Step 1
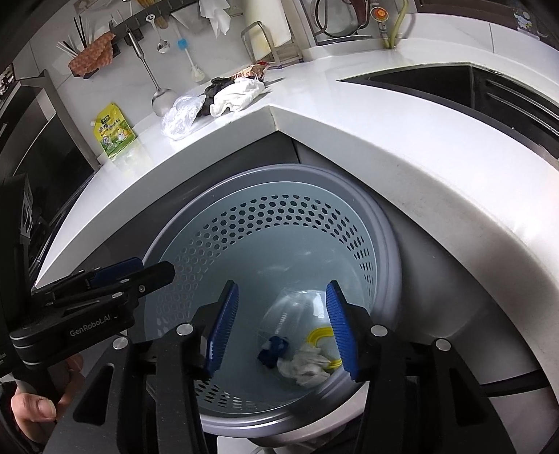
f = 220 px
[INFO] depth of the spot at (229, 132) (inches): 9
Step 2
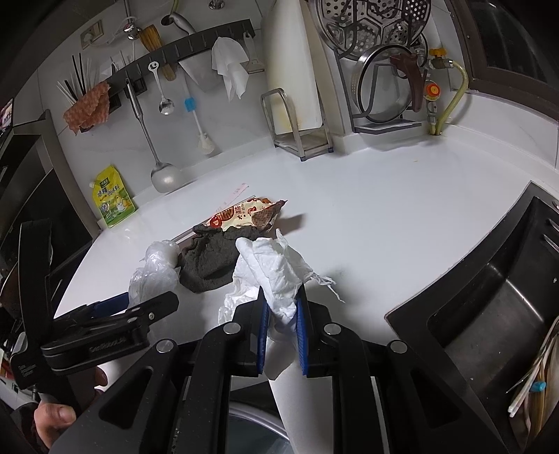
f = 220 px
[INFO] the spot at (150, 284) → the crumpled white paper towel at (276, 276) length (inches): 6
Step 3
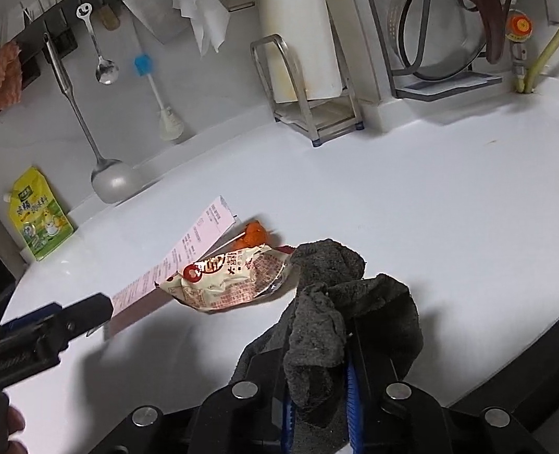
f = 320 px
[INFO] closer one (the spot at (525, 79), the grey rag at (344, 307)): grey rag at (344, 307)
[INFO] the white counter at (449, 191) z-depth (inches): 10
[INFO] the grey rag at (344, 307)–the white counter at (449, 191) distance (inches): 8
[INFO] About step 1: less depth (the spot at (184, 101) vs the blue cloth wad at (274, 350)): spot at (184, 101)
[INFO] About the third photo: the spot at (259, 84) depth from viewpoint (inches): 23
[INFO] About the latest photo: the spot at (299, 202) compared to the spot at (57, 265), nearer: spot at (299, 202)
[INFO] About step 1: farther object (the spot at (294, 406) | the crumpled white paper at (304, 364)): crumpled white paper at (304, 364)
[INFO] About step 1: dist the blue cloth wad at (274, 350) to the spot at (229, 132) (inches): 13
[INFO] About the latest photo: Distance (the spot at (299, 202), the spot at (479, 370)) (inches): 9
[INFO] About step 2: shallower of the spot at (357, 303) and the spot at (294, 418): spot at (294, 418)
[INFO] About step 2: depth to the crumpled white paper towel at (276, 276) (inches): 4
